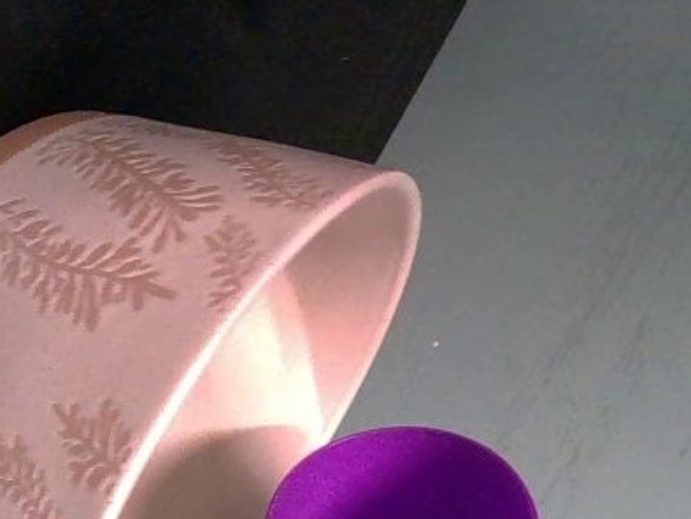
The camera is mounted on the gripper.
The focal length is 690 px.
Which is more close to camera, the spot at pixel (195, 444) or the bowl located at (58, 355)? the bowl located at (58, 355)
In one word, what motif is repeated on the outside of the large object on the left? Leaves
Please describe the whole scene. A large pink, open-mouthed vessel with leafy sprigs on its outside fills the left side, with bright light falling on its rim and inside. Part of a round purple cup or bowl shows at the bottom edge. Behind them is a plain grey surface, with a black area at the top left.
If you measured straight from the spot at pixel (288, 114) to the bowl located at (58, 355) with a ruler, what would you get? 17 cm
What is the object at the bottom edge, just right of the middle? A round purple cup or bowl
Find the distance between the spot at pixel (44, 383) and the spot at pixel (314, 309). 11 cm
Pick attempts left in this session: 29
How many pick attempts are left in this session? 29 pick attempts
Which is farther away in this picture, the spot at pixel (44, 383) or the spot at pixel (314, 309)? the spot at pixel (314, 309)
